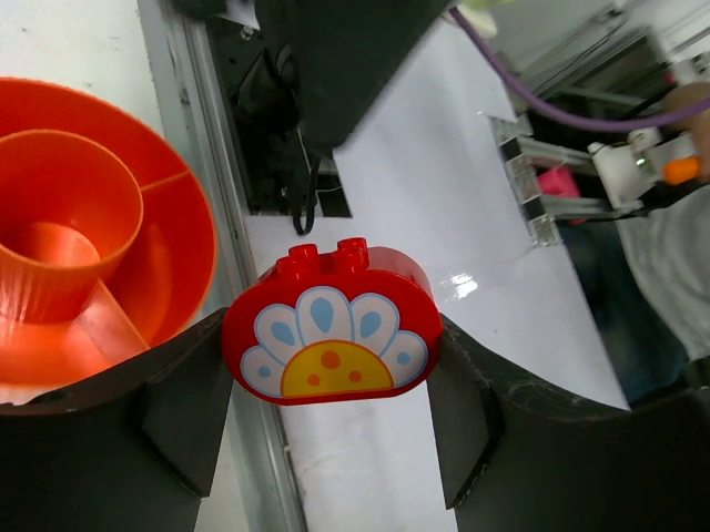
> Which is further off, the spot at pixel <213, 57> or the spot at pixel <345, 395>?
The spot at pixel <213, 57>.
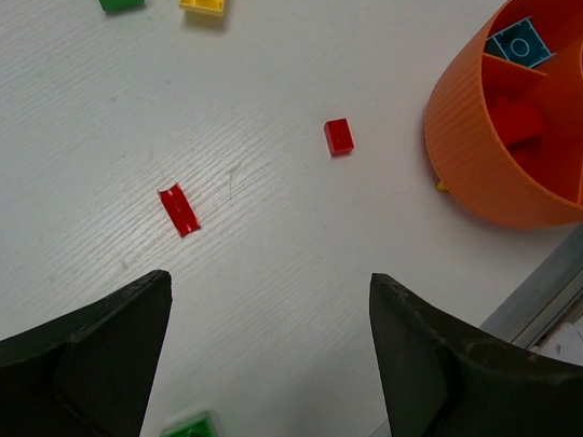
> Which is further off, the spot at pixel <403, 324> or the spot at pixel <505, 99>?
The spot at pixel <505, 99>.
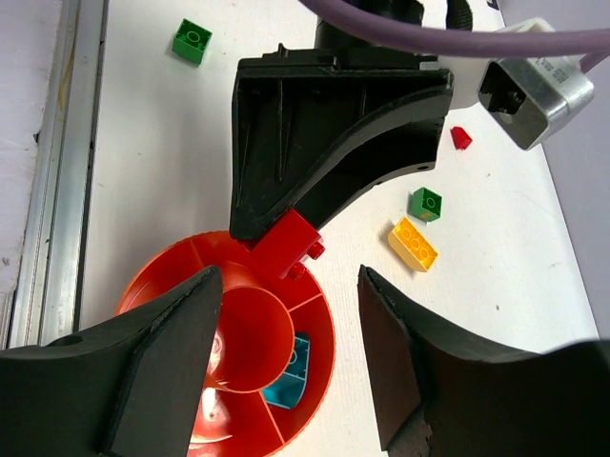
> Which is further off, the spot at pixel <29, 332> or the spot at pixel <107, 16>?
The spot at pixel <107, 16>.
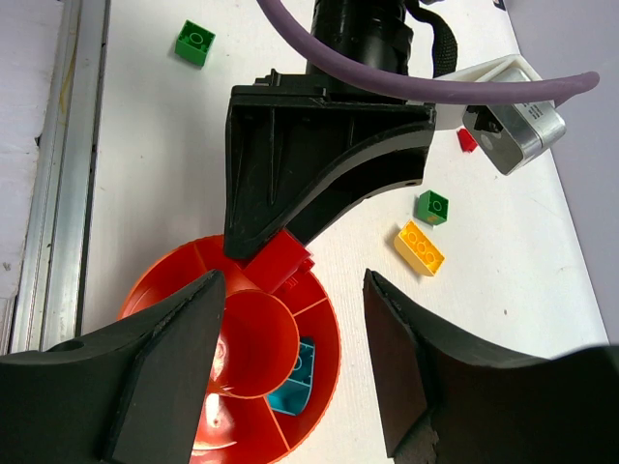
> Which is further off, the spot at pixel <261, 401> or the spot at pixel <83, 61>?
The spot at pixel <83, 61>.
